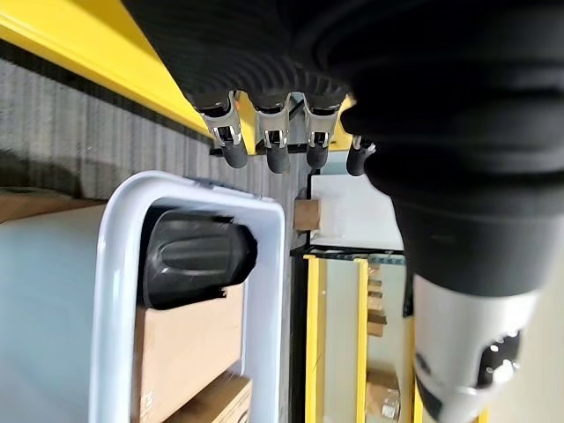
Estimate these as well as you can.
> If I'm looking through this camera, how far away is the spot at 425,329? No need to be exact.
About 3 in
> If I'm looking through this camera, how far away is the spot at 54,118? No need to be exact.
About 22 in
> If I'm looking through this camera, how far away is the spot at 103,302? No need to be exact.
About 9 in
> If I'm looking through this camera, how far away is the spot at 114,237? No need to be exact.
About 9 in
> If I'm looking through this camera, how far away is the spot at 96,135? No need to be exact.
About 25 in
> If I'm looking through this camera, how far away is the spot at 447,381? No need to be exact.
About 3 in
